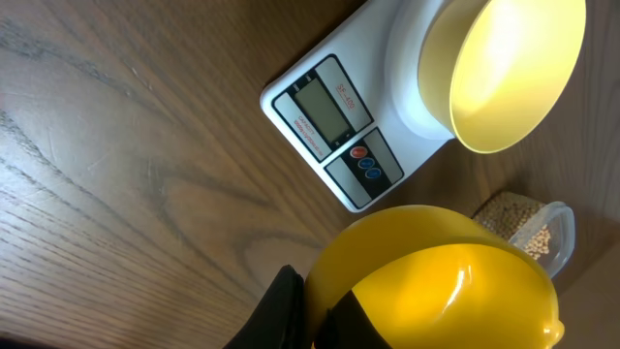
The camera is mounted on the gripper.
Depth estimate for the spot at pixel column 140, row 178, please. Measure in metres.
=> Its depth is about 0.216 m.
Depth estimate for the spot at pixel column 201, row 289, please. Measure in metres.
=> Its depth is about 0.281 m.
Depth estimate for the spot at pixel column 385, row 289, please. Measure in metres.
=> Its depth is about 0.098 m.
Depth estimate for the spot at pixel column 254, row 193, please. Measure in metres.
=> Its depth is about 0.260 m.
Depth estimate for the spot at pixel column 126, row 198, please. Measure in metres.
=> Its depth is about 0.217 m.
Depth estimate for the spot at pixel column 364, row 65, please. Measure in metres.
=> Its depth is about 0.224 m.
